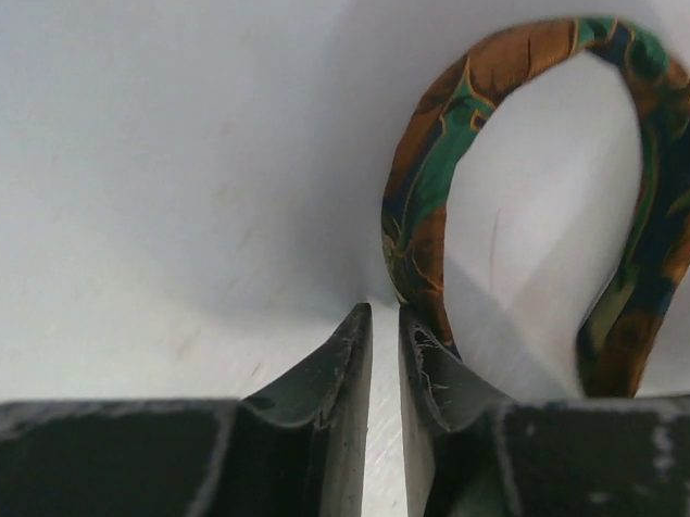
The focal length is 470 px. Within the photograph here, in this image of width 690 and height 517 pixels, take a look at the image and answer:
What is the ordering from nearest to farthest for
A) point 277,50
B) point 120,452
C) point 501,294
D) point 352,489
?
point 120,452
point 352,489
point 277,50
point 501,294

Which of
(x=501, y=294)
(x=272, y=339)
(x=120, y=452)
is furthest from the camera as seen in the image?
(x=501, y=294)

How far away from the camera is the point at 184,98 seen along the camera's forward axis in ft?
0.391

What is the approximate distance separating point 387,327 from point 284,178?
61mm

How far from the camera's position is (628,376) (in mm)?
179

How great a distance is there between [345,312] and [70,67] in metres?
0.096

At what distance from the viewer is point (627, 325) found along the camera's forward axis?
0.577 ft

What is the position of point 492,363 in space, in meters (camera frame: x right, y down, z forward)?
(0.058, 0.041, 0.179)

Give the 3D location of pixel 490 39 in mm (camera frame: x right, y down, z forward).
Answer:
(43, -65, 134)

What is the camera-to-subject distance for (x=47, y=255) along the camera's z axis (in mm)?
123

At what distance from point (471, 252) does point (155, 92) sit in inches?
4.15

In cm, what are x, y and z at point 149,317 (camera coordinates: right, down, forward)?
(-5.4, 1.7, 13.5)

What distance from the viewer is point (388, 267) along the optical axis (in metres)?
0.151

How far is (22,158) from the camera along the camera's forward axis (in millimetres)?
115

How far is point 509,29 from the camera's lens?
13.5 cm

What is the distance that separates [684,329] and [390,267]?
0.531 ft

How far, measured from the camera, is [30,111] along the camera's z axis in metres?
0.112

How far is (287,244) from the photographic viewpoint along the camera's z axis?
0.140 metres

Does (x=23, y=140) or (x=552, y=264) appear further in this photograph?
(x=552, y=264)

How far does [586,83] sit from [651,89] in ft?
0.091

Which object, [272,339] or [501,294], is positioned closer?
[272,339]

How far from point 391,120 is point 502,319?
0.286 ft

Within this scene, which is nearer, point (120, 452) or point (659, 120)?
point (120, 452)
